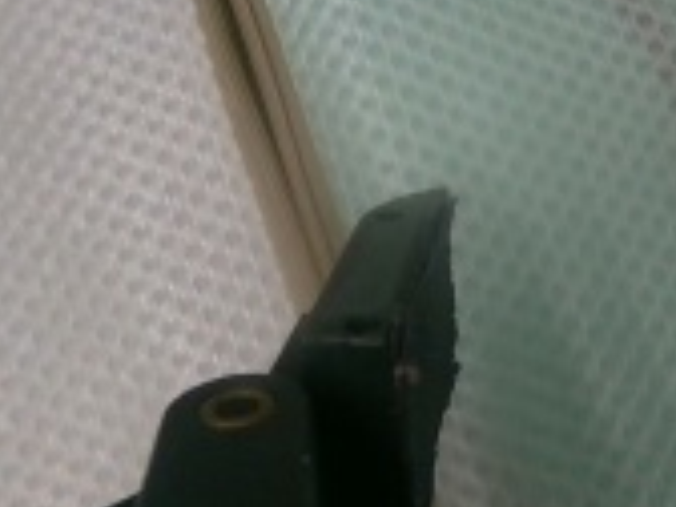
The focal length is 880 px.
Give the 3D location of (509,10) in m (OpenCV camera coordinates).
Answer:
(0.031, -0.044, 0.153)

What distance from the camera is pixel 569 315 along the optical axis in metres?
0.142

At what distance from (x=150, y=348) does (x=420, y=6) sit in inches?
2.92

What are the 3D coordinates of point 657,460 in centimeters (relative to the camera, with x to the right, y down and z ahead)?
(5.2, 3.4, 13.6)

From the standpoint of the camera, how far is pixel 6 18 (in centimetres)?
16.9

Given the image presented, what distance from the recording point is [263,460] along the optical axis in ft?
0.220

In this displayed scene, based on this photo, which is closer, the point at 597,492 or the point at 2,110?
the point at 597,492

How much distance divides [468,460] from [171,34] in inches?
3.57

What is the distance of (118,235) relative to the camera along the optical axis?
6.21 inches

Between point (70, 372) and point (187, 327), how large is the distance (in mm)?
20

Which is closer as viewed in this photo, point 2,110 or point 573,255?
point 573,255

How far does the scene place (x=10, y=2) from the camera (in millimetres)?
169

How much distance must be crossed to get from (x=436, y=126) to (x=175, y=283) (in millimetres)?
51

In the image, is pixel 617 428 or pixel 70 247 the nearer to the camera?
pixel 617 428

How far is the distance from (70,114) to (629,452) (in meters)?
0.111

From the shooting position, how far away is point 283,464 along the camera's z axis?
66 mm

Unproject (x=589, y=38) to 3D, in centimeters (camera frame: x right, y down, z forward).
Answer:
(4.5, -3.9, 15.0)

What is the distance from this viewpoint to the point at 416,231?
9.4cm

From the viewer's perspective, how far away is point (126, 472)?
15.1 centimetres

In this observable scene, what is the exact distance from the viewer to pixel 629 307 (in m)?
0.141

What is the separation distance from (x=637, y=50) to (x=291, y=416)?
107 millimetres
